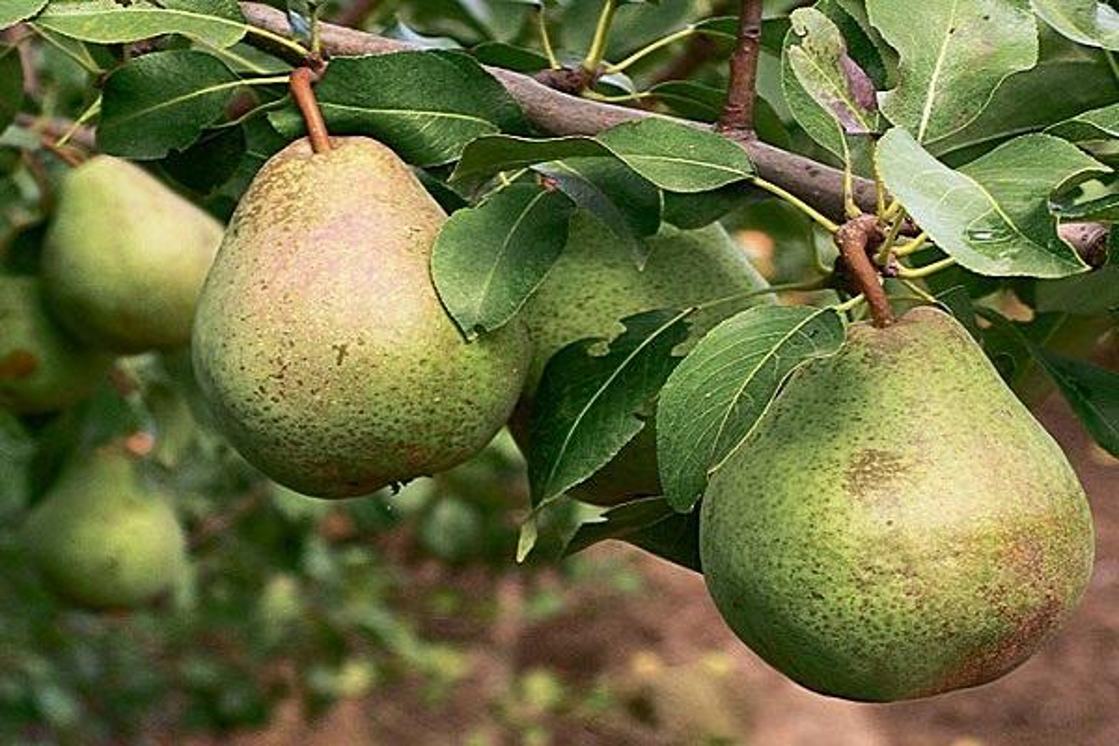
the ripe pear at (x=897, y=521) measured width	7 cm
